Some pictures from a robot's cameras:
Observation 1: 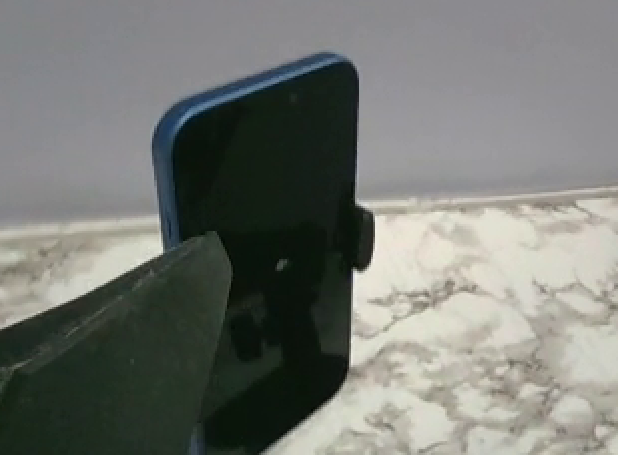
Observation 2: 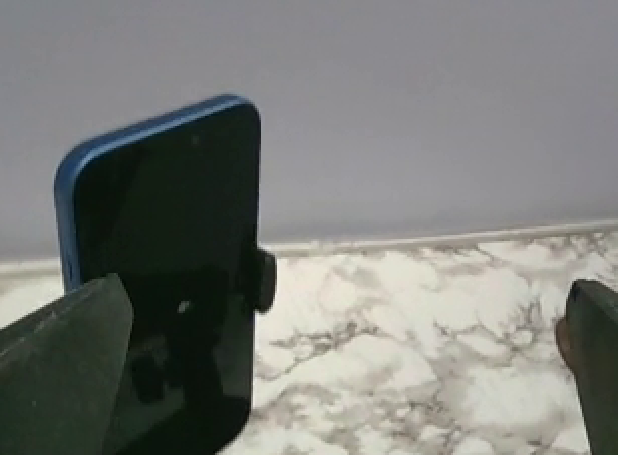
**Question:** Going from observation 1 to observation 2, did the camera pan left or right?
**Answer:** Right.

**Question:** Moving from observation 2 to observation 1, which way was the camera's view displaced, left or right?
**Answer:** Left.

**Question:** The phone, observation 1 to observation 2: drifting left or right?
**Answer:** Left.

